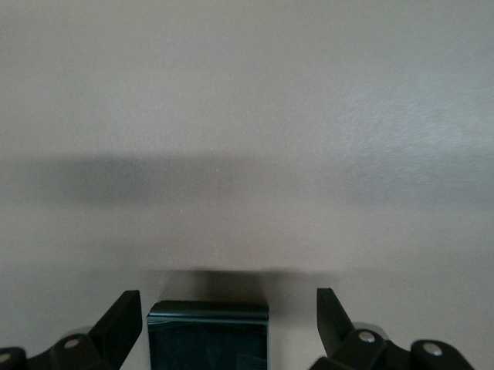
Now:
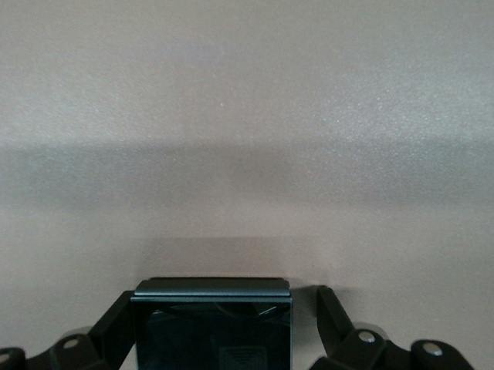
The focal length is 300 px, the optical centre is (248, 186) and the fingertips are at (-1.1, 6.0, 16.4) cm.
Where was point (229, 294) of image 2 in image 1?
[219, 314]
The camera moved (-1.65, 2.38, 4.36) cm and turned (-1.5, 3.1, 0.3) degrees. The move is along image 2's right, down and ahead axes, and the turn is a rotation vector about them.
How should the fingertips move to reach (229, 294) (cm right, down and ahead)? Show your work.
Same point in image 1: (219, 314)
Lens distortion: small
With the camera's turn undone = (219, 314) rotated by (1.5, -3.1, -0.3) degrees = (204, 306)
Shift in x = 204 − 229 = -25 px
Pixels from centre = 204 − 248 = -44 px
Depth = (focal length × move right − pixels from centre × move ahead) / shift = (300 × (-1.65) − (-44) × 4.36) / (-25) = (-495 − (-191.84)) / (-25) = -303.16 / (-25) = 12.1 cm
Right of the camera = (x − centre x) × depth / focal length = (229 − 248) × 12.1 / 300 = -0.8 cm
Down from the camera = (y − centre y) × depth / focal length = (294 − 186) × 12.1 / 300 = 4.4 cm
Offset = (right, down, depth) − fingertips = (-0.8, 4.4, 12.1) − (-1.1, 6.0, 16.4) = (0.3, -1.6, -4.3) cm
Between the fingers? no
